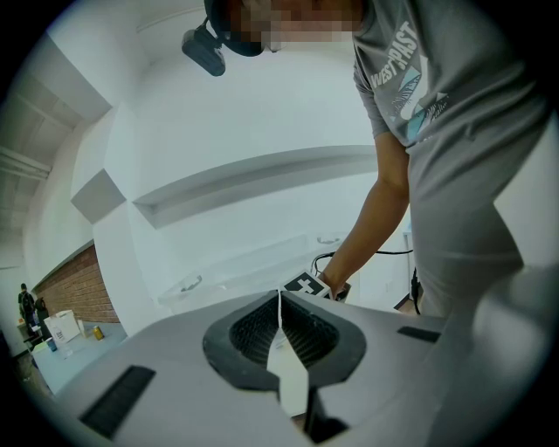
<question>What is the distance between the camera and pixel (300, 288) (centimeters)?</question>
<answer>21.9 centimeters</answer>
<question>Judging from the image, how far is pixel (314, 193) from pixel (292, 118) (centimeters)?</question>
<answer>45.1 centimeters</answer>
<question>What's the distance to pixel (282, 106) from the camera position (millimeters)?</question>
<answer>591 millimeters</answer>
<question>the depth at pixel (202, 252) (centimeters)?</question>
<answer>66.7 centimeters</answer>
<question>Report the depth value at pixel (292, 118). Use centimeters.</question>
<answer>59.9 centimeters</answer>
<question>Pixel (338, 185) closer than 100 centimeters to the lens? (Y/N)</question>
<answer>Y</answer>
